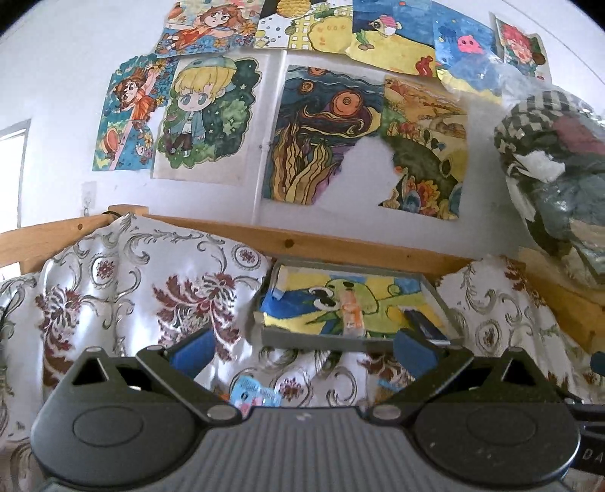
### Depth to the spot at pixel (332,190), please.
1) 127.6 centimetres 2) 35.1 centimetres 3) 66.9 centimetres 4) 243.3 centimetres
3

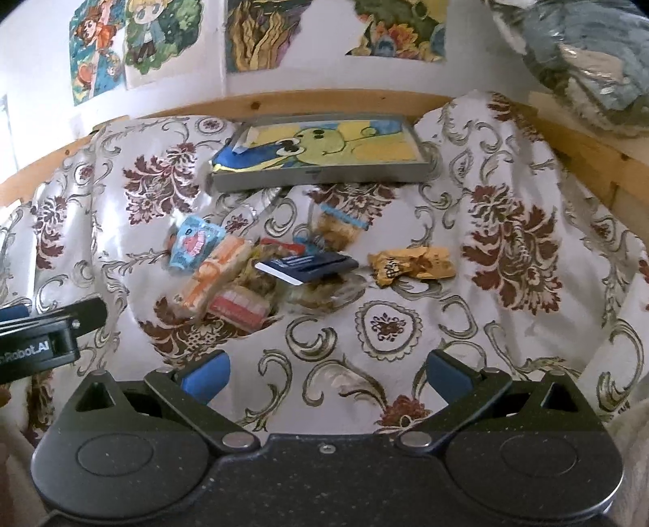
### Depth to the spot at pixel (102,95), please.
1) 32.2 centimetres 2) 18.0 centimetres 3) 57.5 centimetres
3

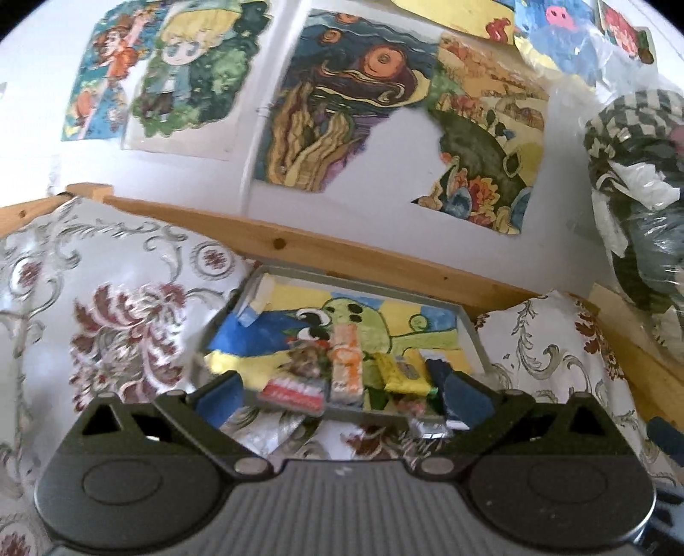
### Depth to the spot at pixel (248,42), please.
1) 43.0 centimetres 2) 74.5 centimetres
1

